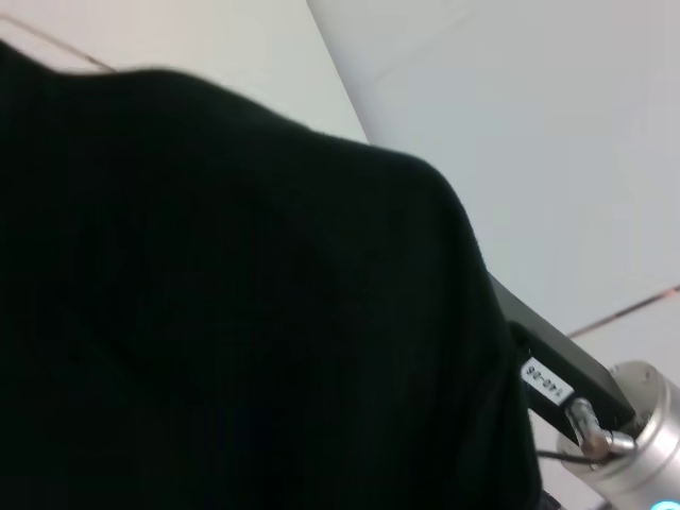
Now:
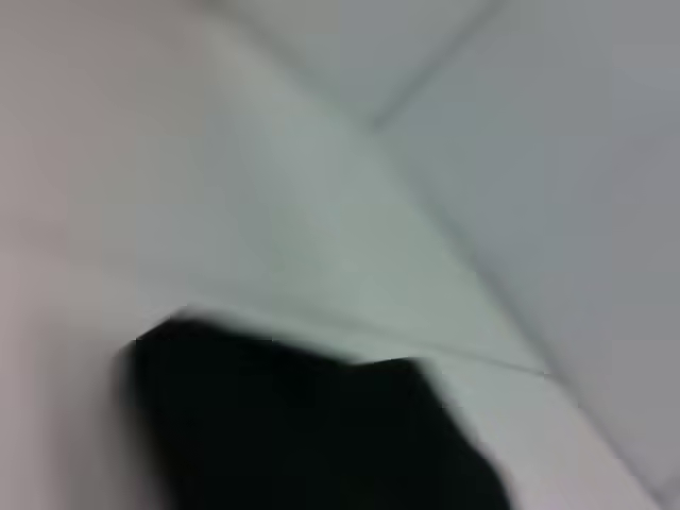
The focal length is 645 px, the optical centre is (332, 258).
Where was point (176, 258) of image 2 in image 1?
out of view
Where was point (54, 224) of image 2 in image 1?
out of view
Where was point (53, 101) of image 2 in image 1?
out of view
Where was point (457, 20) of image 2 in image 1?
out of view
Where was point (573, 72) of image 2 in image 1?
out of view
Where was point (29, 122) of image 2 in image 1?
out of view
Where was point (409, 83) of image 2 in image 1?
out of view
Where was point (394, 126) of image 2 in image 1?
out of view
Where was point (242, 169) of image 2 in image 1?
out of view
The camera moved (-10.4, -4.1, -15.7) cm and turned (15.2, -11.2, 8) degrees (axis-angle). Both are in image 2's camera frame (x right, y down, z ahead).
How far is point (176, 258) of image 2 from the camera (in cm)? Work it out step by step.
In image 1: out of view, so can't triangulate
Depth by eye ≈ 36.5 cm
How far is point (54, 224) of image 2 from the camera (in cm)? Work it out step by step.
In image 1: out of view, so can't triangulate
Depth by eye ≈ 30.8 cm
